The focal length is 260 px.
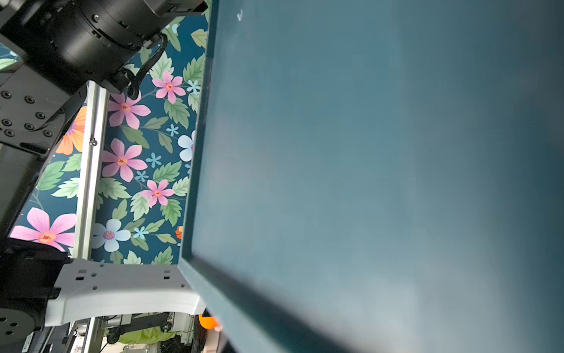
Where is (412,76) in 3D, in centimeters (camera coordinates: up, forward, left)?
(1.4, 3.7, -2.0)

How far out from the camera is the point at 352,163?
0.044 metres

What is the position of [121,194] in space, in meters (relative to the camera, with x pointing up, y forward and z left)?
(-0.042, 0.717, 0.424)

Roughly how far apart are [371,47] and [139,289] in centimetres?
47.1

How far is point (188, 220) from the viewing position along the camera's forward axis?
163mm

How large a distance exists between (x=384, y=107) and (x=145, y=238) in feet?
2.845

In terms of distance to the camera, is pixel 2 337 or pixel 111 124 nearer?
pixel 2 337

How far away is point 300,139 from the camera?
0.058 metres

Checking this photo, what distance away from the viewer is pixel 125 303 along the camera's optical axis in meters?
0.404

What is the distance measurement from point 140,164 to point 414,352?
2.529 feet

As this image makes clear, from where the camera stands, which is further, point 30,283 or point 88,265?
point 88,265

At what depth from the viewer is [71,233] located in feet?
2.262

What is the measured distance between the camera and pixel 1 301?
322mm

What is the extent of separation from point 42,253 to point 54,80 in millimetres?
276

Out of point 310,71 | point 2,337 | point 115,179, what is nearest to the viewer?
point 310,71

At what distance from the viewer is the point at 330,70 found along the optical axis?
0.051 meters

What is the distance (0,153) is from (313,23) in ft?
0.992

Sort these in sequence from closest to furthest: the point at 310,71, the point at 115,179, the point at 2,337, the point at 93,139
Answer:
the point at 310,71
the point at 2,337
the point at 93,139
the point at 115,179

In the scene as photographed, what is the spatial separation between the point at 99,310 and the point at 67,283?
54 millimetres

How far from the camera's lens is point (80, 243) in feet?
2.262

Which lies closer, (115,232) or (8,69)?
(8,69)

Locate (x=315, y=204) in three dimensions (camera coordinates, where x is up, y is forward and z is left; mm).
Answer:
(-5, 53, -7)

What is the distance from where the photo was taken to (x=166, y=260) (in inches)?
32.65
